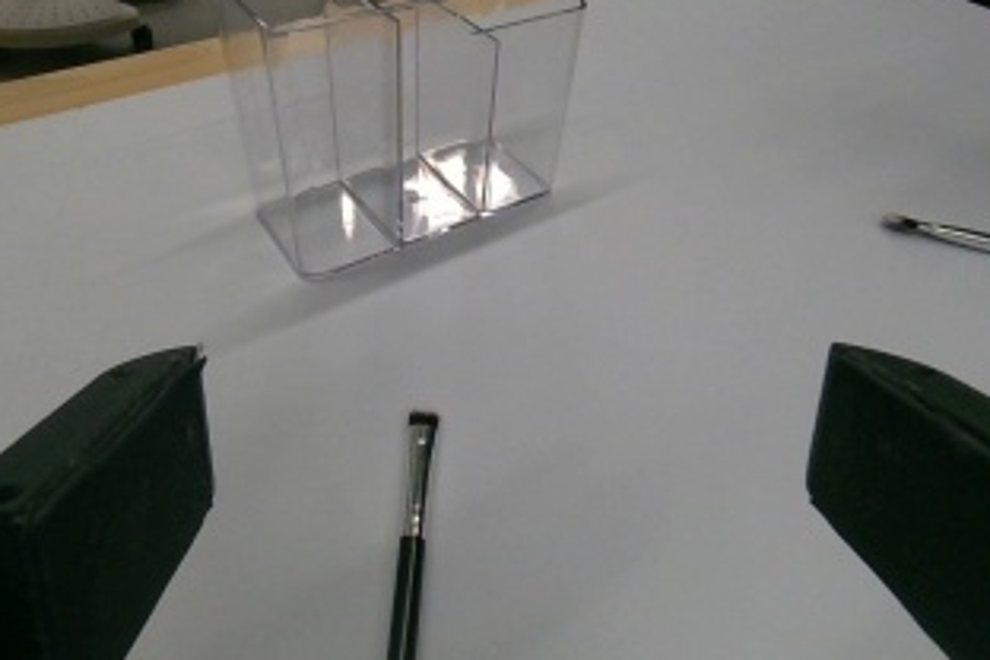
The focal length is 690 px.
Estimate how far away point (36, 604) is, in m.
0.06
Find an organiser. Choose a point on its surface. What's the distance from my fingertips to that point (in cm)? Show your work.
Where the fingertips would meet: at (497, 382), depth ≈ 11.4 cm
Organiser: at (401, 71), depth ≈ 23.5 cm
Ahead = object depth - fingertip depth = 23.5 - 11.4 = 12.1 cm
Right of the fingertips ≈ -2.2 cm
Down from the fingertips ≈ -9.8 cm
Total distance = √(ahead² + right² + down²) = √(12.1² + (-2.2)² + (-9.8)²) = 15.7 cm
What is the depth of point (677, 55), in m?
0.43
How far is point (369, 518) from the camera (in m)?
0.20
